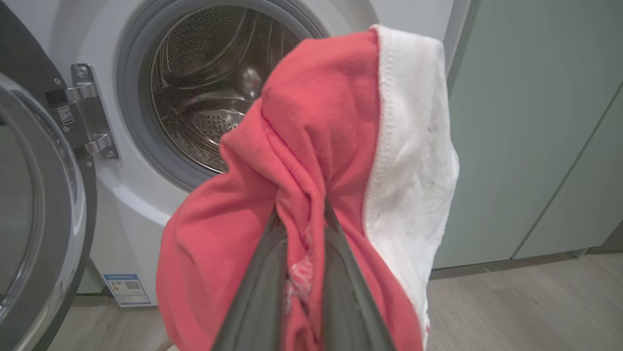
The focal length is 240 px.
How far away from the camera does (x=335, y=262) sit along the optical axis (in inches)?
2.81

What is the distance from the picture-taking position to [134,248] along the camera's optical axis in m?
0.46

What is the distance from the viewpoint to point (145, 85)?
13.39 inches

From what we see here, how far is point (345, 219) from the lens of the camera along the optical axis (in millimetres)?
105

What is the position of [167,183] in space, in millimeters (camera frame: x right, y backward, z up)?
(-249, -414, -26)

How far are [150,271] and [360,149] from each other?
1.884 ft

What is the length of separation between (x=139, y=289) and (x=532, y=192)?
939 millimetres

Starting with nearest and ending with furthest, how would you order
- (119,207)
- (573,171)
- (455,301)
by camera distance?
(119,207), (573,171), (455,301)

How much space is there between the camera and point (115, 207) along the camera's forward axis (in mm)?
405

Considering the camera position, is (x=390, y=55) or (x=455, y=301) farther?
(x=455, y=301)

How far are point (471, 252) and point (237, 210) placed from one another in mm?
743

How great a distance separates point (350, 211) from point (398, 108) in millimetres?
47

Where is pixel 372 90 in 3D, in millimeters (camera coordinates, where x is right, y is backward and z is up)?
(24, -92, 30)

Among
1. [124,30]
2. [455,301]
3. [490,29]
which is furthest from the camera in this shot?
[455,301]

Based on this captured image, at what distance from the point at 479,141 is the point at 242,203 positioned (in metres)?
0.50

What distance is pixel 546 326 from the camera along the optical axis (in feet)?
1.98

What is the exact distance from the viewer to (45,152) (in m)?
0.21

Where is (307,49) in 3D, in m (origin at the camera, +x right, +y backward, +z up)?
(-0.001, -0.090, 0.044)

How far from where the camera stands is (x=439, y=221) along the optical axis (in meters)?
0.14

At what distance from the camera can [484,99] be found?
1.343ft

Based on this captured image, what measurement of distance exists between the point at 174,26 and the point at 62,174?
0.724ft
